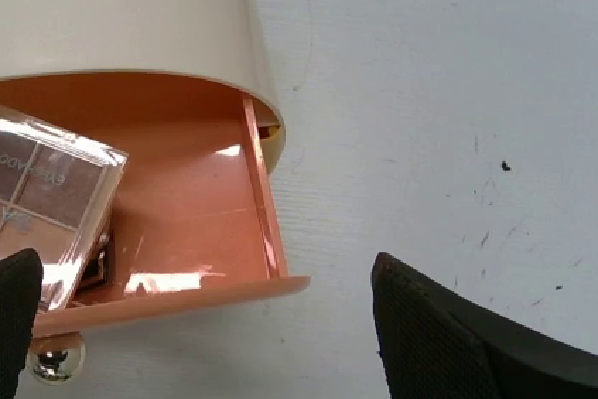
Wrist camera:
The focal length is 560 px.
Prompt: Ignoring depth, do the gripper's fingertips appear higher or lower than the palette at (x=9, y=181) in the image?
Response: Lower

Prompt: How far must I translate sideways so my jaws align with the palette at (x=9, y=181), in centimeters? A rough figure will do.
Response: 7 centimeters to the left

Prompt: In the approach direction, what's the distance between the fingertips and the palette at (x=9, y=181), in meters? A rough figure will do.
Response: Approximately 0.05 meters

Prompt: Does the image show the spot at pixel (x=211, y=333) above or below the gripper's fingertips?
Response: Below

